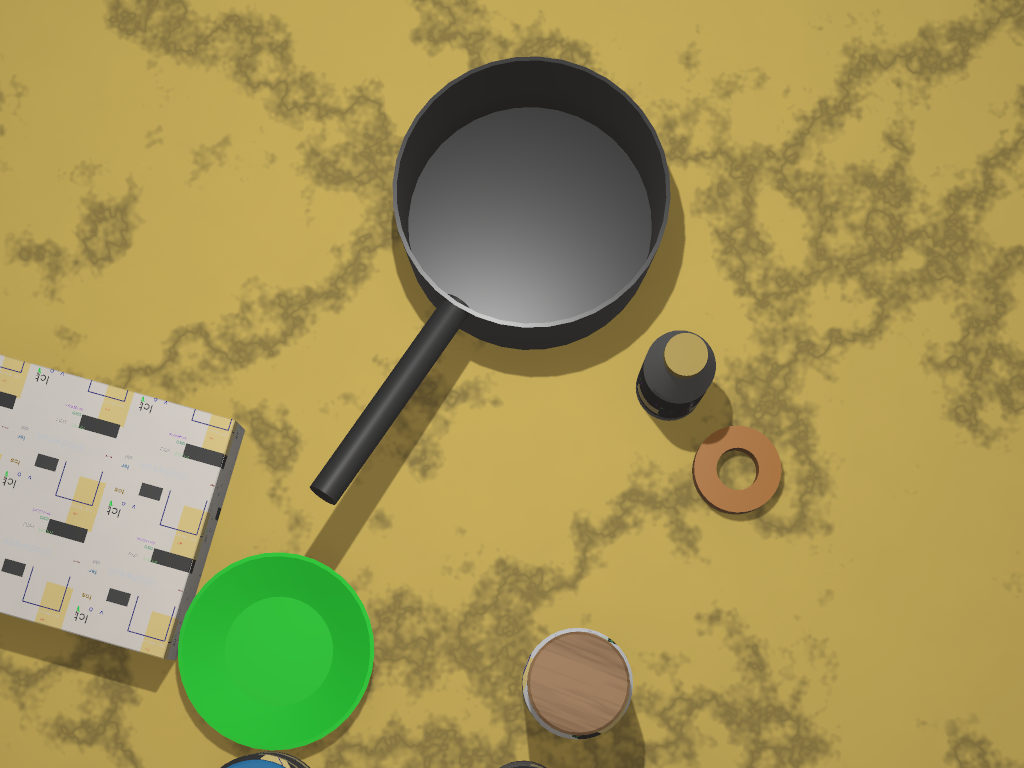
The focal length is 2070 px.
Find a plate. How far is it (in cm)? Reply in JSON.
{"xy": [276, 651], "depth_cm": 155.2}
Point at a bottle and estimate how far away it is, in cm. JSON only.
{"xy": [675, 375], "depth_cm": 143.6}
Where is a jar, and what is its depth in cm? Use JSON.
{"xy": [577, 683], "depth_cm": 142.5}
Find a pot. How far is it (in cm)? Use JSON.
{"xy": [516, 221], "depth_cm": 160.1}
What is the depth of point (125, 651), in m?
1.556
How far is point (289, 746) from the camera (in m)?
1.523
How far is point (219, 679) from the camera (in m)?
1.545
